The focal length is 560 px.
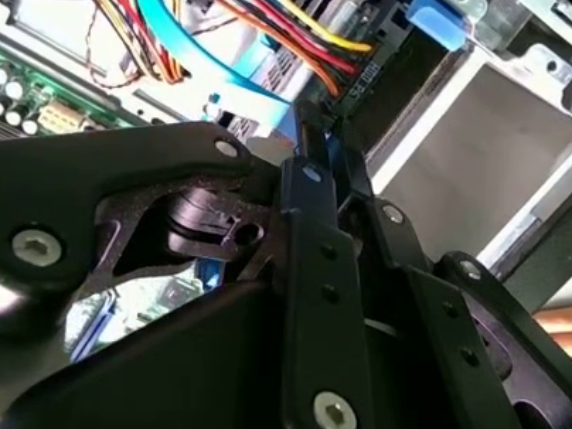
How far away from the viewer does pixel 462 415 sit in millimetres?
75

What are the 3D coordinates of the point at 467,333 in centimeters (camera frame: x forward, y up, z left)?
(9.2, -1.9, -2.9)

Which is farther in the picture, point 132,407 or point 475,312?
point 475,312

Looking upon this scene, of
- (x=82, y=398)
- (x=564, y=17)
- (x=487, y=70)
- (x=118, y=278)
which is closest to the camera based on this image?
(x=82, y=398)

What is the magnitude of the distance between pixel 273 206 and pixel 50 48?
22.5cm

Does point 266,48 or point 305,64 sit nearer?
point 305,64

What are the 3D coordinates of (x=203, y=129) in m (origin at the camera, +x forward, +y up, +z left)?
(0.115, 0.018, 0.017)

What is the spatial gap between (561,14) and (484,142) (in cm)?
10.0

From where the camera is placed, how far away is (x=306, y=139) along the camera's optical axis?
0.14 m

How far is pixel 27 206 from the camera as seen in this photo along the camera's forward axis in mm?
75

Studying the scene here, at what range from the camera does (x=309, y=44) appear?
14.9 centimetres

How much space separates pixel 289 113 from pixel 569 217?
0.09 meters

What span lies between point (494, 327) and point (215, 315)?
60mm

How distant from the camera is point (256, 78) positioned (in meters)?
0.21

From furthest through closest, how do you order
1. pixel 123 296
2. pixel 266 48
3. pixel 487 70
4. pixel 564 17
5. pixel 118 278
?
pixel 123 296, pixel 487 70, pixel 266 48, pixel 564 17, pixel 118 278

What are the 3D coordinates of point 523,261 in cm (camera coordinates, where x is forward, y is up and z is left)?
(17.3, -1.4, -7.3)

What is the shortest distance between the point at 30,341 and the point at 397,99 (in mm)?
123

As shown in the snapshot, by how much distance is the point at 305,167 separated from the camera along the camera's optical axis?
0.12m

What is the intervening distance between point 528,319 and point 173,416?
0.08m

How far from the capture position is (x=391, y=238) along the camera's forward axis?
11.8 centimetres

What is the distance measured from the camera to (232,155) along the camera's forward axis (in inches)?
4.43

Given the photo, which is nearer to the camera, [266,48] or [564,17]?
[564,17]

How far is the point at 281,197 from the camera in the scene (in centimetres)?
11.2
